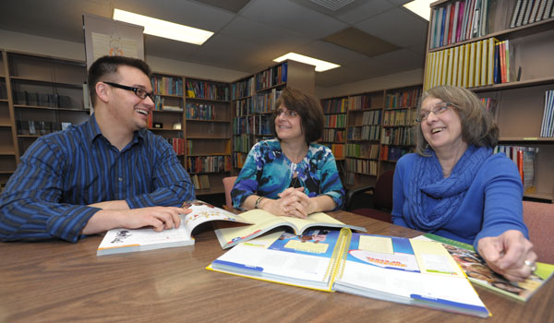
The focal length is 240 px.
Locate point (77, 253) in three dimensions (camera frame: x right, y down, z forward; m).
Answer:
(-0.54, 0.25, 0.65)

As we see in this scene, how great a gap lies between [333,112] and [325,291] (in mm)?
6293

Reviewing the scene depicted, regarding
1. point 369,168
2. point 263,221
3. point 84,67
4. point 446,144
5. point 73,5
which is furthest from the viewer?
point 369,168

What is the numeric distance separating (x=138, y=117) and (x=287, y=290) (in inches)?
45.8

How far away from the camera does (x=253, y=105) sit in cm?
444

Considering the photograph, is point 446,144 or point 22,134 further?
point 22,134

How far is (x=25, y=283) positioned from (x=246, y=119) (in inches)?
172

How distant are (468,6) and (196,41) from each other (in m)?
3.95

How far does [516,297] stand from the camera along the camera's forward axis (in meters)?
0.48

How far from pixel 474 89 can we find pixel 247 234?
224 centimetres

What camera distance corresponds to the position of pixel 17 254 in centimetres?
64

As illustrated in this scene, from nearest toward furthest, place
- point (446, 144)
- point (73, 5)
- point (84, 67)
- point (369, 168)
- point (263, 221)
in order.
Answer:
1. point (263, 221)
2. point (446, 144)
3. point (73, 5)
4. point (84, 67)
5. point (369, 168)

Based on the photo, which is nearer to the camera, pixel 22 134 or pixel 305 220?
pixel 305 220

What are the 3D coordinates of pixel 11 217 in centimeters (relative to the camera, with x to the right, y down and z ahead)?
(-81, 17, 74)

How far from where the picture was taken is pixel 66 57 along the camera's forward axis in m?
4.11

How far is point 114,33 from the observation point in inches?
86.4

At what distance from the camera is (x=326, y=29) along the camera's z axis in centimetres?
371

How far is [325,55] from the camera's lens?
4863 mm

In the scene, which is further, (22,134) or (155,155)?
(22,134)

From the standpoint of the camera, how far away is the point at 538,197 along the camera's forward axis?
1.75 meters

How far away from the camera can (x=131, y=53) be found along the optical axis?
228cm

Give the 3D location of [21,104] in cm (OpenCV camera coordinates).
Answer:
(-383, -85, 360)

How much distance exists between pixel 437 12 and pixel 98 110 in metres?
2.81
